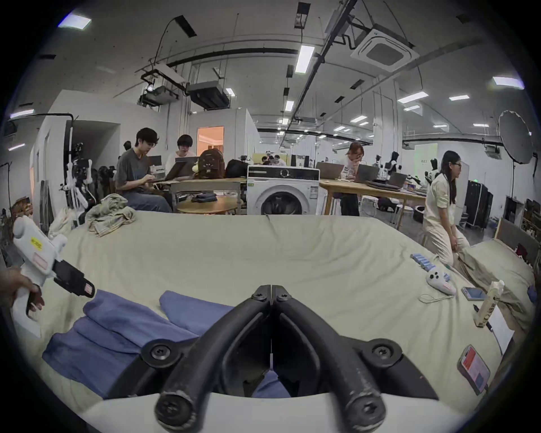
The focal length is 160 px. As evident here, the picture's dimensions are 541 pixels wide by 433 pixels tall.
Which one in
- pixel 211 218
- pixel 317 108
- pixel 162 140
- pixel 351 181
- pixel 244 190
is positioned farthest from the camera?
pixel 317 108

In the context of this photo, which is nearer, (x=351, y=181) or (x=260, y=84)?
(x=351, y=181)

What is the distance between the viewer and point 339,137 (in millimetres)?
6859

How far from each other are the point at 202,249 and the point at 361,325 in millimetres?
499

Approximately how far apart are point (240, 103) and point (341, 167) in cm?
688.6

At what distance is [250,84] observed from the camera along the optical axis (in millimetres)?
5336

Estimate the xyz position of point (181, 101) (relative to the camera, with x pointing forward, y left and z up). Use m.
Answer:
(4.262, 3.249, 4.200)

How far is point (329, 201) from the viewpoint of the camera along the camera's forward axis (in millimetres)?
1262

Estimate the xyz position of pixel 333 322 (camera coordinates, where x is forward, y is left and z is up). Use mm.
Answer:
(257, -124, -208)

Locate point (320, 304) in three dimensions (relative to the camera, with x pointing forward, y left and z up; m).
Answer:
(0.305, -0.110, -0.190)

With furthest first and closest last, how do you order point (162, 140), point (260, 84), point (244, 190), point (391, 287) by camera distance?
point (260, 84)
point (162, 140)
point (244, 190)
point (391, 287)

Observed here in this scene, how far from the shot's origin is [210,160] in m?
1.193

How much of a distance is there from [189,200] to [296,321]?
77.67 inches

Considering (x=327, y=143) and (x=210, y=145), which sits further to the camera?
(x=327, y=143)

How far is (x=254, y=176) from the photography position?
1.175 metres

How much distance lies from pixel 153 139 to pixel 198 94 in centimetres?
419.5

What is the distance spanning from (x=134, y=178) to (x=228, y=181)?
0.977 meters

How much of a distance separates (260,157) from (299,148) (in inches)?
78.38

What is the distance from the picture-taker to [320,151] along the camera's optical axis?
7090mm

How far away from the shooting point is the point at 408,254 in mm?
478

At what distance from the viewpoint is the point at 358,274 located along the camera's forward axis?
39.7 centimetres

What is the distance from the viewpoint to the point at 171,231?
618 mm

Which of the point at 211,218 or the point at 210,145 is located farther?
the point at 210,145
